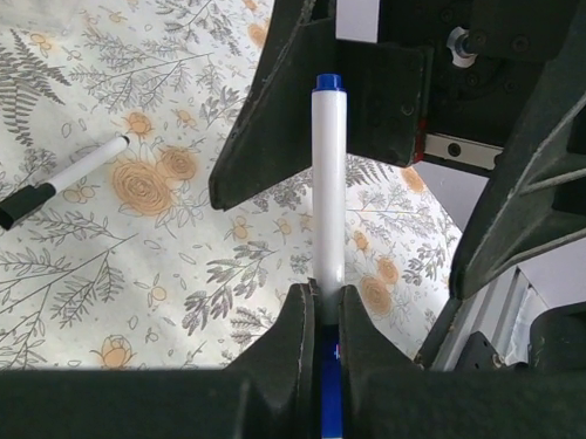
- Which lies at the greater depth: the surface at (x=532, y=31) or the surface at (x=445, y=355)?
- Comparing the surface at (x=532, y=31) with the surface at (x=445, y=355), the object at greater depth is the surface at (x=445, y=355).
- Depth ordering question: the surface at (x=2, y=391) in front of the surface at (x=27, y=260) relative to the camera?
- Yes.
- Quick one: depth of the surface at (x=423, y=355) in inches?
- The camera sees the surface at (x=423, y=355) at a depth of 17.6 inches.
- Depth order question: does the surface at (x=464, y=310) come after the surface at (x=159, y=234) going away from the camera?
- Yes.
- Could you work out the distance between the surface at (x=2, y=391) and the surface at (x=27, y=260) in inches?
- Measured in 3D, the distance from the surface at (x=2, y=391) to the surface at (x=27, y=260) is 10.6 inches.
